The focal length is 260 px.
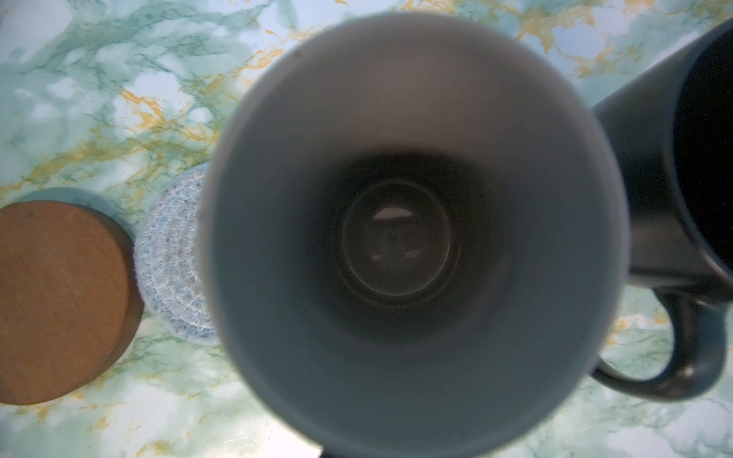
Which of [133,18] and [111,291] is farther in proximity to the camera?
[133,18]

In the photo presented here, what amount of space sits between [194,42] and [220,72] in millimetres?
27

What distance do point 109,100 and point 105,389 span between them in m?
0.17

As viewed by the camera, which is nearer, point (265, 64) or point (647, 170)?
point (647, 170)

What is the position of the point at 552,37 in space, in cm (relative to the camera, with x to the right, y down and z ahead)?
(11.7, -12.4, 18.2)

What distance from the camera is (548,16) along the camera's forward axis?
183 millimetres

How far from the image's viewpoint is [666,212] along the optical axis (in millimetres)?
72

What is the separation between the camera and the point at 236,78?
0.17m

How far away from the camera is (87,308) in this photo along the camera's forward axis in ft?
0.48

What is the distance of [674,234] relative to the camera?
0.07m

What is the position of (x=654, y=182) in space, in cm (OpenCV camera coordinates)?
(7.6, -1.1, 7.3)

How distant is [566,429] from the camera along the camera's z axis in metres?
0.16

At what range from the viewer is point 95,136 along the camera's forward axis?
0.549 ft

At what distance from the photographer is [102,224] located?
6.02 inches

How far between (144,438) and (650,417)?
1.034 feet

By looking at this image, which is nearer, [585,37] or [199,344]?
[199,344]

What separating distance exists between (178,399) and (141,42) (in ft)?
0.72
